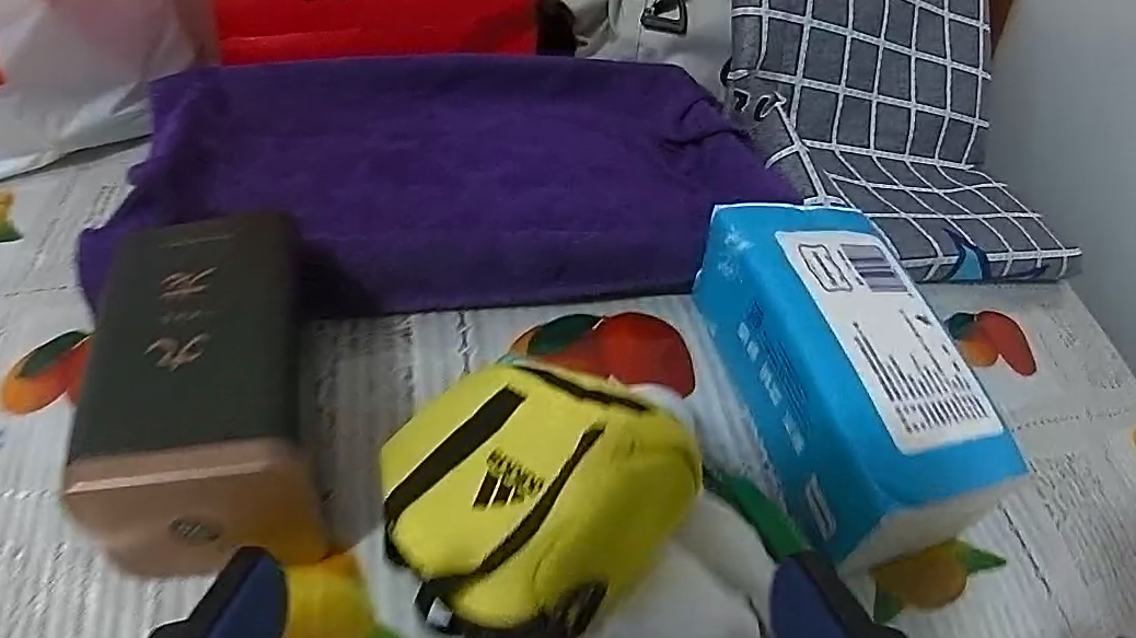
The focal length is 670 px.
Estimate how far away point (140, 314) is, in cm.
20.4
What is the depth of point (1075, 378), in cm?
33.0
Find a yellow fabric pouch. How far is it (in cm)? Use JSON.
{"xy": [536, 490], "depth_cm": 16.1}
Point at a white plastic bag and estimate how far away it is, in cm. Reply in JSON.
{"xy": [13, 31], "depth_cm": 26.1}
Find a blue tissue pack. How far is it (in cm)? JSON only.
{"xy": [889, 451], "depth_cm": 20.5}
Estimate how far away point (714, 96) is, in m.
0.418
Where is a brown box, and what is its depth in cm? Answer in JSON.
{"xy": [184, 465], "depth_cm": 17.1}
